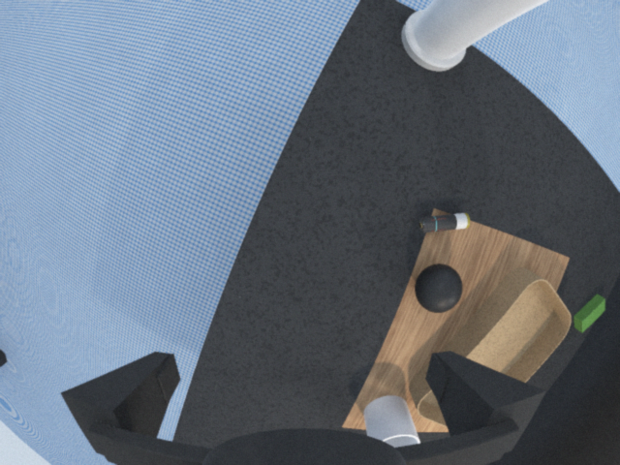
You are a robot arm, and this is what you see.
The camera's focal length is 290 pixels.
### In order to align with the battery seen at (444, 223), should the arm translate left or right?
Right

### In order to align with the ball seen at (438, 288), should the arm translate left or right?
Right

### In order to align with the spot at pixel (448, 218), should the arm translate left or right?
Right

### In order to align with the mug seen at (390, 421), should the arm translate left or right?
Right

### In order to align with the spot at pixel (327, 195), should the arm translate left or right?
Right

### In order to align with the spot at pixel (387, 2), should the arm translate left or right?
Right

